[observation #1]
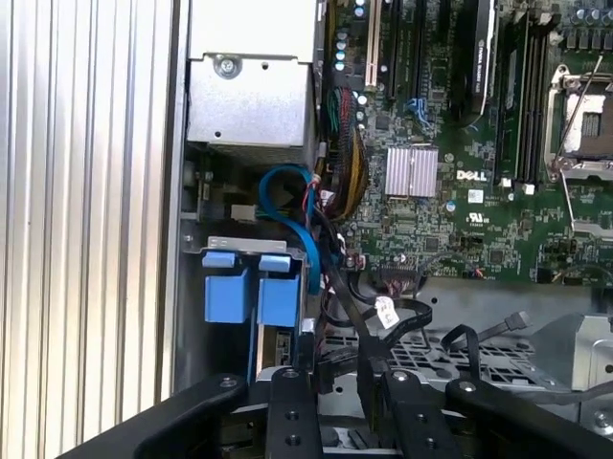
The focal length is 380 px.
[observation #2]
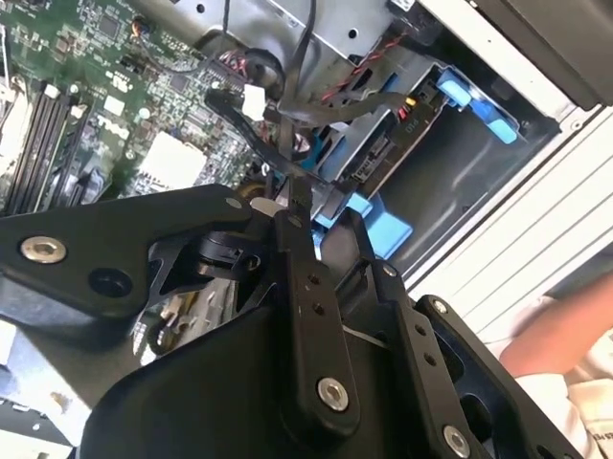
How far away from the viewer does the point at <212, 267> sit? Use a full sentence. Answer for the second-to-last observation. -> The estimated depth of the point at <212, 267> from the camera is 0.206 metres.
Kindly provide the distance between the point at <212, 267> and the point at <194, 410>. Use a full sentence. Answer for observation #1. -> A straight line from the point at <212, 267> to the point at <194, 410> would be 0.119 metres long.
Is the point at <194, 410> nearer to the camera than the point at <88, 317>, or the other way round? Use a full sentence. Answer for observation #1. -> Between the point at <88, 317> and the point at <194, 410>, the one closer to the camera is the point at <194, 410>.
